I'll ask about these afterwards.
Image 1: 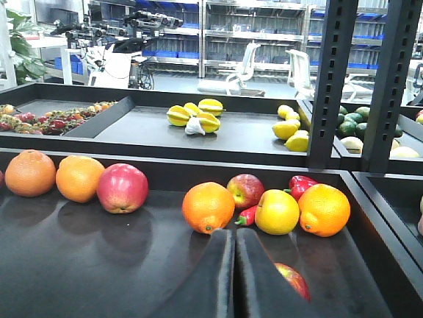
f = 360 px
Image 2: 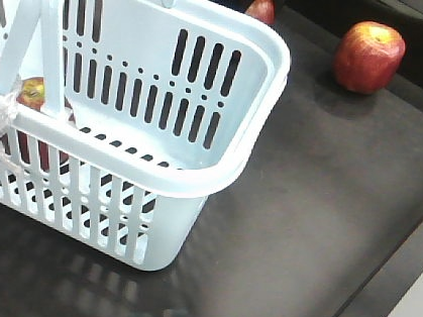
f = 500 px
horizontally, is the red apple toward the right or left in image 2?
Right
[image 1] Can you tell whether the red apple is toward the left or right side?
Left
